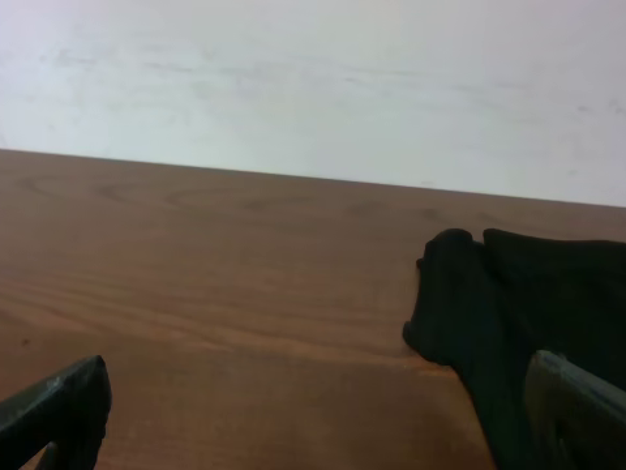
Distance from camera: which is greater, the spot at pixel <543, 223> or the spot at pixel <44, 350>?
The spot at pixel <543, 223>.
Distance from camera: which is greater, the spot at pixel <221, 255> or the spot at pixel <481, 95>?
The spot at pixel <481, 95>.
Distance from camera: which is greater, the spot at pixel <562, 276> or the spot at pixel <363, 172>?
The spot at pixel <363, 172>.
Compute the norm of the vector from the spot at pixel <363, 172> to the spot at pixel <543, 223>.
24.2 cm.
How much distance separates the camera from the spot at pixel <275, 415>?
28.1 cm.
